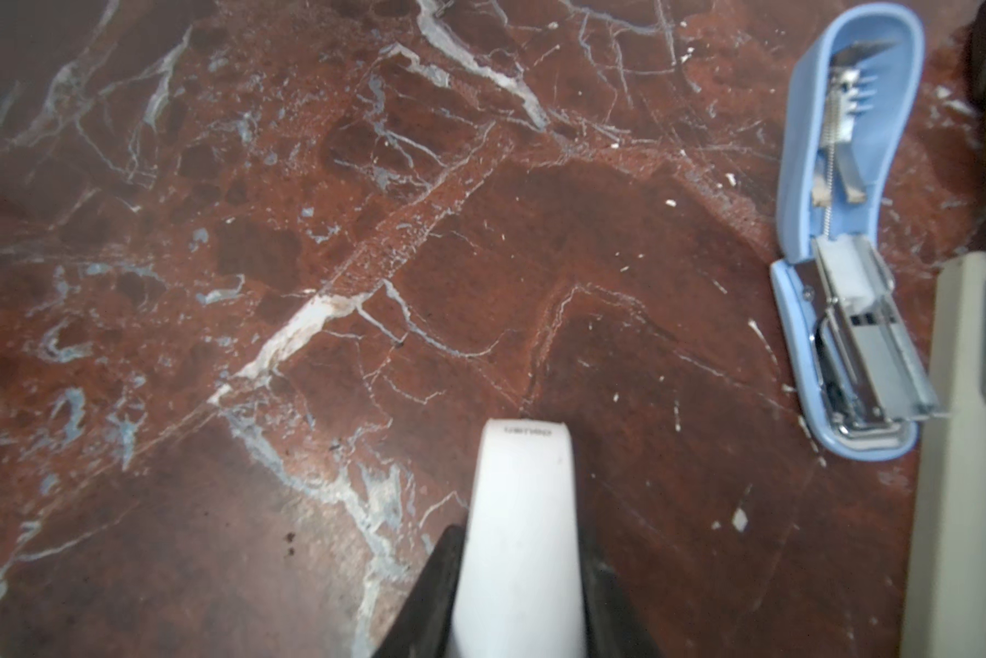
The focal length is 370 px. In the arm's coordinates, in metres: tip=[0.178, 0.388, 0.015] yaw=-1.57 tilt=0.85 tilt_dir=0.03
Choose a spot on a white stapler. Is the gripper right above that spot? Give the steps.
White stapler: pixel (523, 478)
Spot straight below the gripper: (508, 543)
Error right in the image: about 0.005 m
Error up in the image: about 0.014 m
Image right, in the arm's axes = (cos(yaw), sin(yaw)) = (cos(-1.57), sin(-1.57)) = (0.001, -1.000)
Image up, in the arm's axes = (-sin(yaw), cos(yaw)) = (1.000, 0.001)
Move = error right * image right + error up * image up = 0.005 * (0.001, -1.000) + 0.014 * (1.000, 0.001) = (0.014, -0.005) m
Goal = tip + move = (0.178, 0.388) + (0.014, -0.005) = (0.192, 0.383) m
Distance to move = sqrt(0.014^2 + (-0.005)^2) = 0.015 m
Lined up (within 0.02 m)? 0.015 < 0.02, so yes
